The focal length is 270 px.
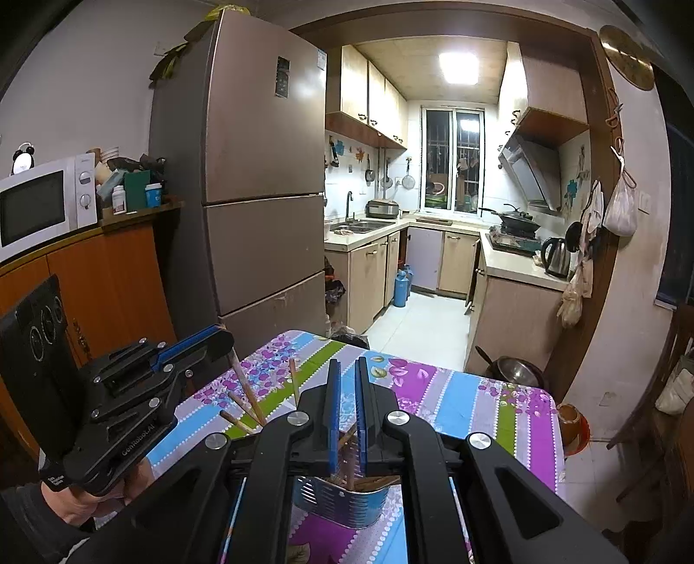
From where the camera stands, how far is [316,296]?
1.192 metres

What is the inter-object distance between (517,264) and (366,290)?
106.4 cm

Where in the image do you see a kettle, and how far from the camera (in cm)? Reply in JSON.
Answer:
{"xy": [554, 257], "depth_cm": 113.2}

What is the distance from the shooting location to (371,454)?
0.065m

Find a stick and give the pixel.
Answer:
[347, 436]

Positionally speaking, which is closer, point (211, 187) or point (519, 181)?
point (211, 187)

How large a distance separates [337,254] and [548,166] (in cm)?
162.3

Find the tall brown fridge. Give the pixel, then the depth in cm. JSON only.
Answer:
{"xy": [264, 172], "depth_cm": 77.9}

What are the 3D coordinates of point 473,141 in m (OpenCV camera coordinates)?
(1.540, -1.849, 2.546)

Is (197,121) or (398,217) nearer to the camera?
(197,121)

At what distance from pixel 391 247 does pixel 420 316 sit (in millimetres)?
705

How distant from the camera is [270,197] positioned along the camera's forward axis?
83.3 centimetres

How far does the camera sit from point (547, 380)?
3.667ft

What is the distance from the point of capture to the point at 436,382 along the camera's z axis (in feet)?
1.866

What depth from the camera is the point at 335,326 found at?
174.9 centimetres

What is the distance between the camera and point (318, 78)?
82.9 centimetres

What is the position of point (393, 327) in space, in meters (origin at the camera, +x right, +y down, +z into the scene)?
(0.410, 0.271, 2.242)

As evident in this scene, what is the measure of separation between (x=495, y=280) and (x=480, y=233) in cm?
133.6

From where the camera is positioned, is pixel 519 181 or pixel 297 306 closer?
pixel 297 306

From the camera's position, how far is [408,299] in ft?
9.169
